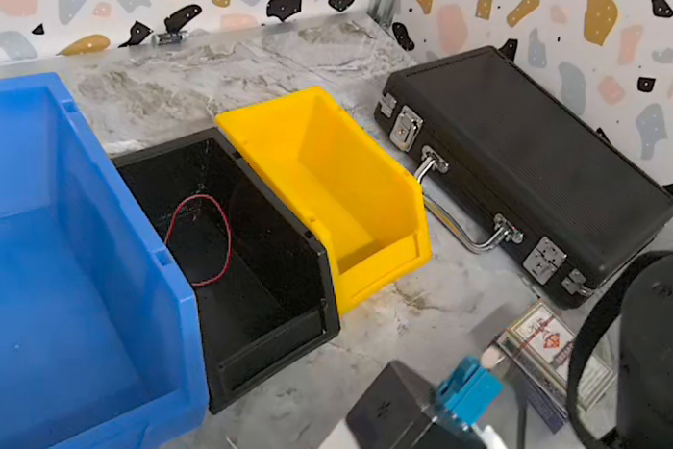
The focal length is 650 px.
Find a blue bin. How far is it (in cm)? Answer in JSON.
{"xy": [17, 287], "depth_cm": 46.1}
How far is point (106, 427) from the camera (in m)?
0.366
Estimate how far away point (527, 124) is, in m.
0.708
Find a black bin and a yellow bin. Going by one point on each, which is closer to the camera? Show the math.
Black bin: at (293, 323), depth: about 46.2 cm
Yellow bin: at (325, 167), depth: about 60.9 cm
Depths: 46.2 < 60.9
Closer to the camera: black bin
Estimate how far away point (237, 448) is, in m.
0.443
